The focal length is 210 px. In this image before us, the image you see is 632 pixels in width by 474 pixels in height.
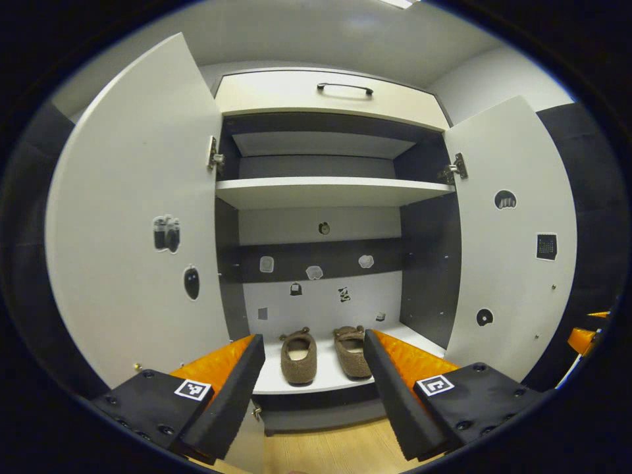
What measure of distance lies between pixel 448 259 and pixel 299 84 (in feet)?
1.863

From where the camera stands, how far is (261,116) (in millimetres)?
350

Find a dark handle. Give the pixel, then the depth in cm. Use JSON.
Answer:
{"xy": [368, 91], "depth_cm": 35.4}

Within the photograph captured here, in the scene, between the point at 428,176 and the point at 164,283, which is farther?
the point at 428,176

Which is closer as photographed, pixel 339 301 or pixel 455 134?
pixel 455 134

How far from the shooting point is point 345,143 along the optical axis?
538mm

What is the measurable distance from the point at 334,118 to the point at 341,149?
0.647 ft

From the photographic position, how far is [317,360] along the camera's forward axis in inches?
16.91

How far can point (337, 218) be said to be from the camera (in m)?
0.625

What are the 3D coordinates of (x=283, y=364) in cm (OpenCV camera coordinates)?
(-6.4, 29.2, 35.0)

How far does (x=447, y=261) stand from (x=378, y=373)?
455 millimetres

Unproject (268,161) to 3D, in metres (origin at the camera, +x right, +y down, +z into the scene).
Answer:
(-0.143, -0.264, 0.600)

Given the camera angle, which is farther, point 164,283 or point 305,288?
point 305,288

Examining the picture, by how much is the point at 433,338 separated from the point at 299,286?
0.433 metres

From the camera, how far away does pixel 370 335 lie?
133 millimetres

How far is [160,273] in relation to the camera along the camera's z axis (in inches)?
5.67

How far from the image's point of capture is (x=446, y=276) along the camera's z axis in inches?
17.64

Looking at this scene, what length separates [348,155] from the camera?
2.062 feet
